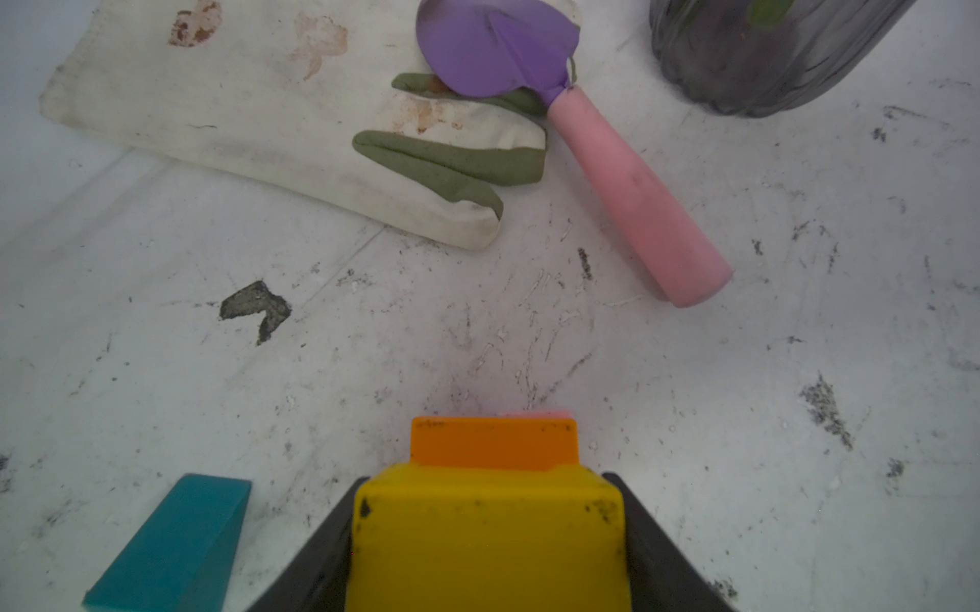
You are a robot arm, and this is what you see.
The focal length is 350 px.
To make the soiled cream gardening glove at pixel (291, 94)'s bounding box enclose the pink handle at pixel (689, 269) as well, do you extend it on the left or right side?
right
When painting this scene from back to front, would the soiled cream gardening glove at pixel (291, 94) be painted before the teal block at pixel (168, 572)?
yes
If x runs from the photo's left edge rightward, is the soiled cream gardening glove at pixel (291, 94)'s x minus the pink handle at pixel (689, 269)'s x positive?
no
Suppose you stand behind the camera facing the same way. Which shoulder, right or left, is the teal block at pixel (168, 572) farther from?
right
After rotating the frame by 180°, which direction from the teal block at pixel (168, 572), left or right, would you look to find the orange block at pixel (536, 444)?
left
